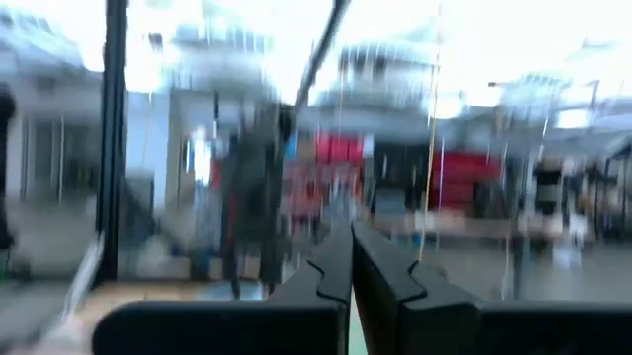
[INFO] the spot at pixel <387, 210> z-depth: 2.4 meters.
[INFO] the spot at pixel <224, 53> z-depth: 3.0 meters.
[INFO] the spot at pixel <452, 113> z-depth: 3.5 meters.
[INFO] the spot at pixel <396, 66> z-depth: 3.3 meters.
